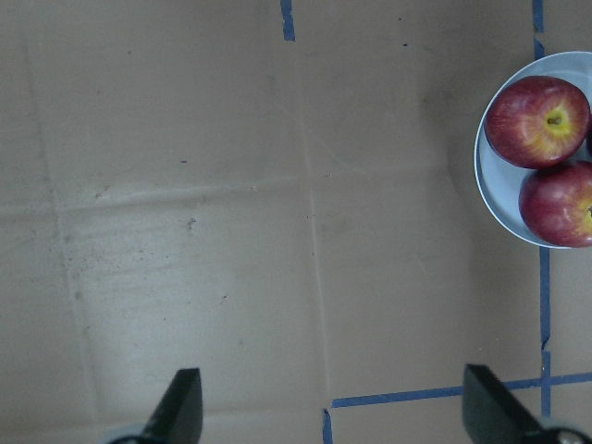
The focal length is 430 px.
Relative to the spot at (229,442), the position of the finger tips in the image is higher.
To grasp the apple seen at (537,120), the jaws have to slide right.
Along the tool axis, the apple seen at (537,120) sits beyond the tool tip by 20.4 centimeters.
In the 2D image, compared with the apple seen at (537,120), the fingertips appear lower.
